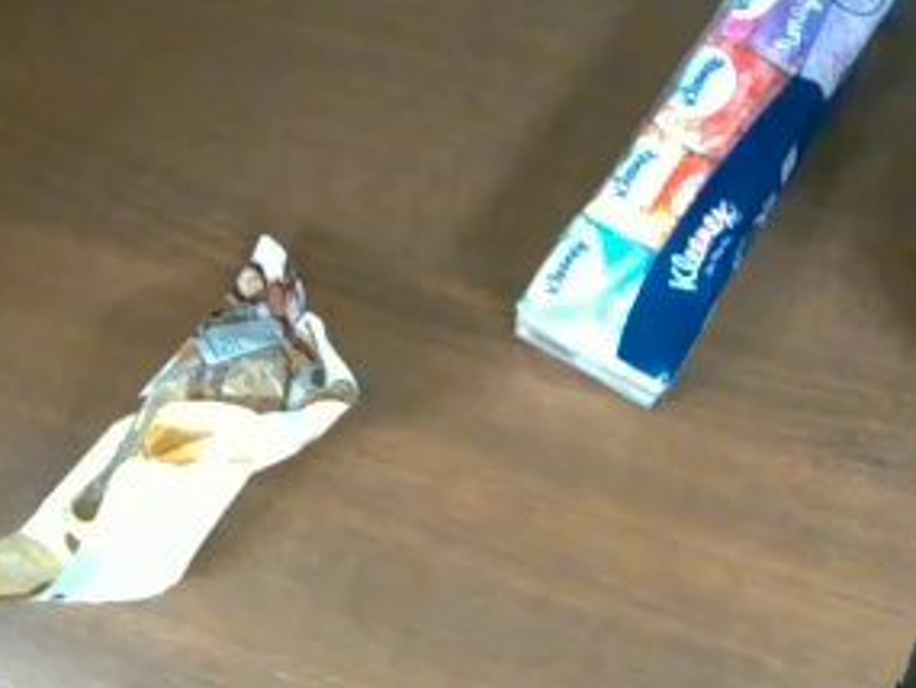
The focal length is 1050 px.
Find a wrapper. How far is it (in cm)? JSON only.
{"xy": [252, 390], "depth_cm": 45.0}
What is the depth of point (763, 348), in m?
0.49
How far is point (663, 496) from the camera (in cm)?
47.9
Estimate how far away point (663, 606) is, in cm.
46.5
